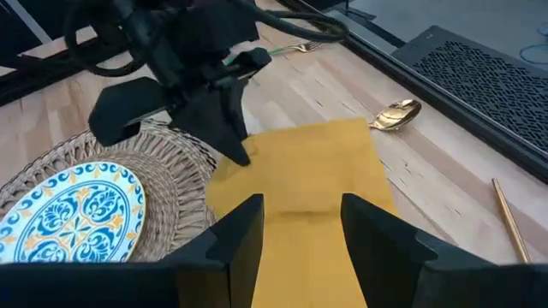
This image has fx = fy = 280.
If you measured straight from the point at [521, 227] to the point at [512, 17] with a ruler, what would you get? I'd say 200.3 centimetres.
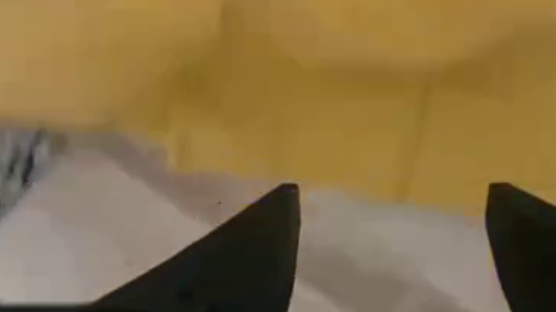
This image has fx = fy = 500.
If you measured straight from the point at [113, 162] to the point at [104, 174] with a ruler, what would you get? I'd say 0.7 centimetres.
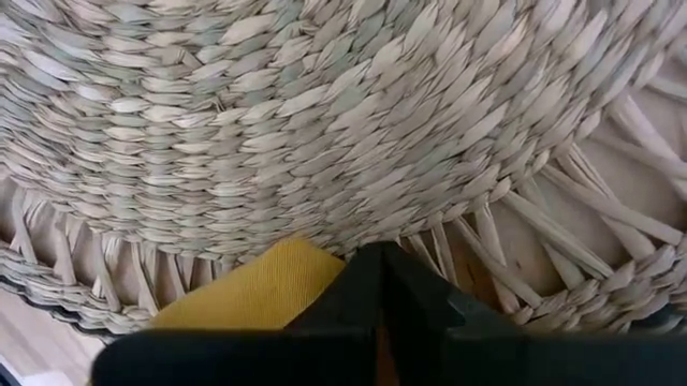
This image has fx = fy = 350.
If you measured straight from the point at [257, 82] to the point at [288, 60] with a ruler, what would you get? I'd say 0.9 centimetres.
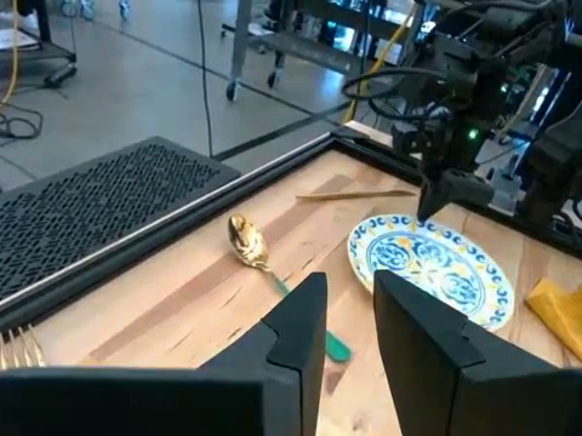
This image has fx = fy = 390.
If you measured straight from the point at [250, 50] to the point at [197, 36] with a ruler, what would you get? I'd say 64.6 centimetres.
